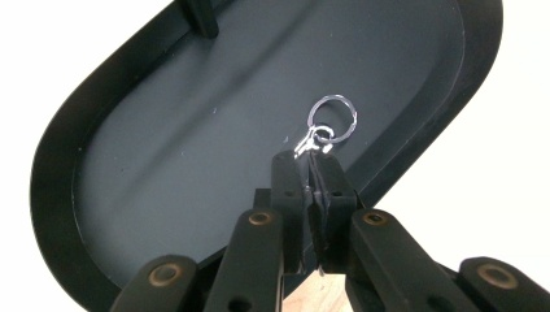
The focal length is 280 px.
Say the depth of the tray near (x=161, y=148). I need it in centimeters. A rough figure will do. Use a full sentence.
The camera sees the tray near (x=161, y=148) at a depth of 17 centimeters.
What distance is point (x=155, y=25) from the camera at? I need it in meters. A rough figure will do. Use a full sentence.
The camera is separated from point (x=155, y=25) by 0.16 meters.
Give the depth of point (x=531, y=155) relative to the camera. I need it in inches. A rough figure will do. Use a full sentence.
Point (x=531, y=155) sits 7 inches from the camera.
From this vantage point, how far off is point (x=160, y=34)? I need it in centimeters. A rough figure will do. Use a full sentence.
From where the picture was taken, point (x=160, y=34) is about 17 centimeters away.
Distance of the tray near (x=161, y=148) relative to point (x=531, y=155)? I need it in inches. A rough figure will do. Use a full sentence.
The estimated distance from the tray near (x=161, y=148) to point (x=531, y=155) is 10 inches.
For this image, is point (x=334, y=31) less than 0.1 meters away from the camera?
no
